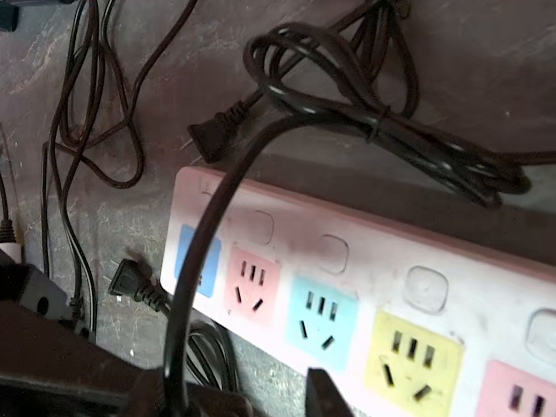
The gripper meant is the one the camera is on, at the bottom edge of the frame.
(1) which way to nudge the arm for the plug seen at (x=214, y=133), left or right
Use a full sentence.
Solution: Measured against the claw, the plug seen at (x=214, y=133) lies left.
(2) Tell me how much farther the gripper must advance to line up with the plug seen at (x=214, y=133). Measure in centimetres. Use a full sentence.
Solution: Only counting the approach direction, the plug seen at (x=214, y=133) is forward of the fingertip plane by 17.6 cm.
